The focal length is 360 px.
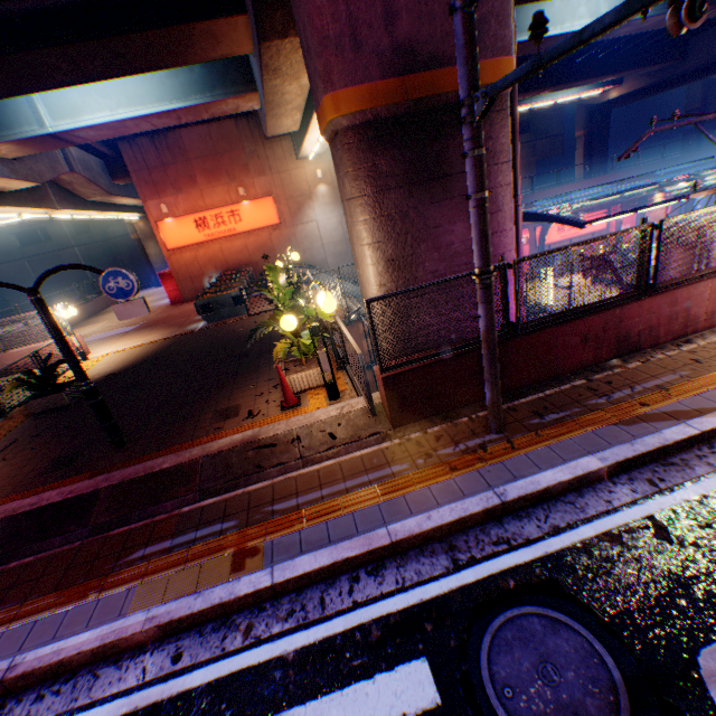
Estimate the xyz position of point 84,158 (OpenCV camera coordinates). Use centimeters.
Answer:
(-1479, -1080, 1936)

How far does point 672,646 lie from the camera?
113 inches

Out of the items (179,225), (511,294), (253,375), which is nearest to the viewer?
(511,294)

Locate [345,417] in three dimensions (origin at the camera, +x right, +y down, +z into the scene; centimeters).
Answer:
(-22, 104, 622)

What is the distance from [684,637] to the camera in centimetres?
291

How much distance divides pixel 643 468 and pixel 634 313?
2.95 meters

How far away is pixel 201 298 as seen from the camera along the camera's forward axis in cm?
1495

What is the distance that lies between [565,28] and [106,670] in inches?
887

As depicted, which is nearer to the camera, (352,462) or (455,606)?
(455,606)

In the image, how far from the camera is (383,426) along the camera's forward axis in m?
5.93

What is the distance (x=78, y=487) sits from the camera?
598 cm

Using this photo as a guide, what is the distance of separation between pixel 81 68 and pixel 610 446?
1350 cm

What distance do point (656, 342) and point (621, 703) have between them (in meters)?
5.85

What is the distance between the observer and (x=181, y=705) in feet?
10.6

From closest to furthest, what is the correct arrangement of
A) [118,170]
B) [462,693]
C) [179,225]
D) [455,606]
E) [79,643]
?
[462,693], [455,606], [79,643], [179,225], [118,170]

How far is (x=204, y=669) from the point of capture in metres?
3.46

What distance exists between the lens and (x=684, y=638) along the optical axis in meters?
2.90

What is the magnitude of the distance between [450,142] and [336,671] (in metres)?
7.30

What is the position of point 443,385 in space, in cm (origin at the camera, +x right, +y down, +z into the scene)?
(139, 44, 580)

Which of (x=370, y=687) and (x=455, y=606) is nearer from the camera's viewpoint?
(x=370, y=687)

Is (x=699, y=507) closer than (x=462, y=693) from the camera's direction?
No

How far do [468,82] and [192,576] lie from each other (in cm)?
617

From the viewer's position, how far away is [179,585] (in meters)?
4.11
